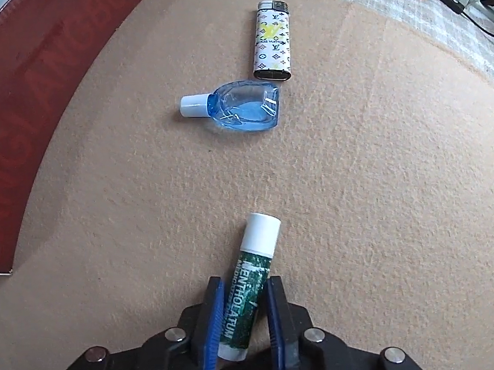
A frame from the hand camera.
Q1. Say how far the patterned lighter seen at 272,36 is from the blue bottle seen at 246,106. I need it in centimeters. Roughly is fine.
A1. Roughly 6 centimeters.

